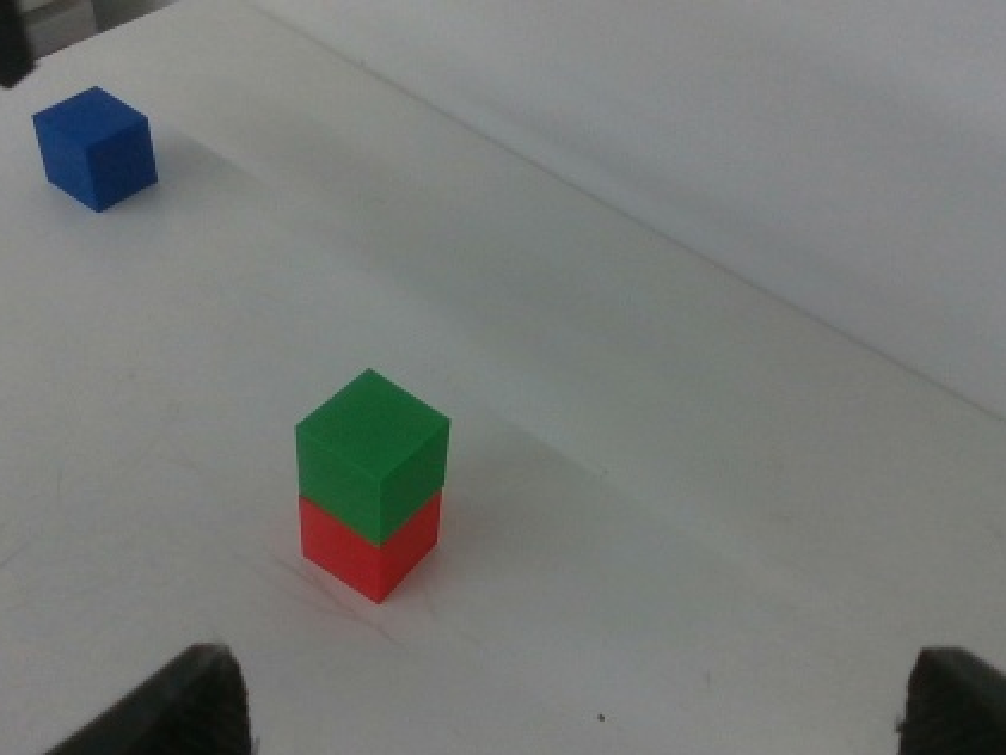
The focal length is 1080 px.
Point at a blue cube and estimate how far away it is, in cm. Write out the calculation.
Location: (94, 146)
Endpoints: (46, 171), (149, 126)
Apparent size = sqrt((149 - 46)^2 + (171 - 126)^2) = 112 px
True size: about 7.5 cm
Distance = focal length * true size / apparent size = 1080 * 7.5 / 112 = 72.3 cm
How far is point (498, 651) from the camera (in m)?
0.533
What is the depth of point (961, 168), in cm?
62.2
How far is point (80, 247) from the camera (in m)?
0.672
